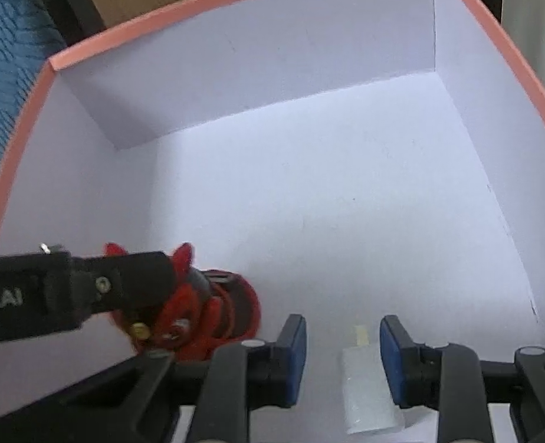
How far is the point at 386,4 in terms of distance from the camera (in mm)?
269

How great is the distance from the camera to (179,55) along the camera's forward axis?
0.297m

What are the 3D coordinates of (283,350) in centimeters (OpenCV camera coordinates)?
(0.2, 3.1, 10.2)

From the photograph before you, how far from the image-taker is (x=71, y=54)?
11.19 inches

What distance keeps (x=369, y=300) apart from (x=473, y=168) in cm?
11.3

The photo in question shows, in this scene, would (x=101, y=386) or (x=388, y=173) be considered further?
(x=388, y=173)

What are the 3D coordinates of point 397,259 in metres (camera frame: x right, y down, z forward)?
(0.074, 0.023, 0.250)

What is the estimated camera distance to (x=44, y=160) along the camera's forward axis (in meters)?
0.267

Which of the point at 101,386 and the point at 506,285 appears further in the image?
the point at 506,285

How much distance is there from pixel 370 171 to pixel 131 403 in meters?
0.245

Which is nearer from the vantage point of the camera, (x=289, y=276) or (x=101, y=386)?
(x=101, y=386)

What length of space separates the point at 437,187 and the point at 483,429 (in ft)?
0.746

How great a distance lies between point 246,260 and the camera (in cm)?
28.1

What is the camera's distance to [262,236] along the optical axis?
28.6cm

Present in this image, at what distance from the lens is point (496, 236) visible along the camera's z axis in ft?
0.773

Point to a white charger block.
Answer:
(369, 393)

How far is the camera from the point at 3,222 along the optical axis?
8.71 inches

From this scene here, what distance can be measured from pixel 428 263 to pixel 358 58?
0.162 meters
